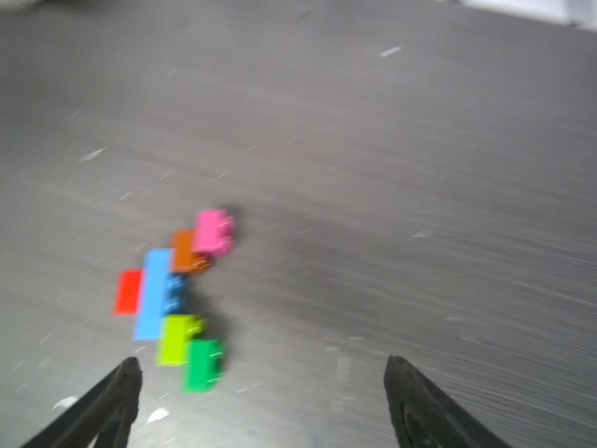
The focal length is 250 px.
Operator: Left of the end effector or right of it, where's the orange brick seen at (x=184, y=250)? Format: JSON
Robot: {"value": "left"}
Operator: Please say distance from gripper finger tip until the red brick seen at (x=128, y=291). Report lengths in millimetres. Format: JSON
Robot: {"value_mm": 154}
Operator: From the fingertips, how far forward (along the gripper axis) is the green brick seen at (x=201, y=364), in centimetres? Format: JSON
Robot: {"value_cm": 5.5}
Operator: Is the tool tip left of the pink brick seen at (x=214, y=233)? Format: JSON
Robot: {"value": false}
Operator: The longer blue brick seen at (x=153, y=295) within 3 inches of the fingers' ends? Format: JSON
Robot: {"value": false}
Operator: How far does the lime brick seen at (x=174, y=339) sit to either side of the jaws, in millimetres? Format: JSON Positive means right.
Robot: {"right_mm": -72}
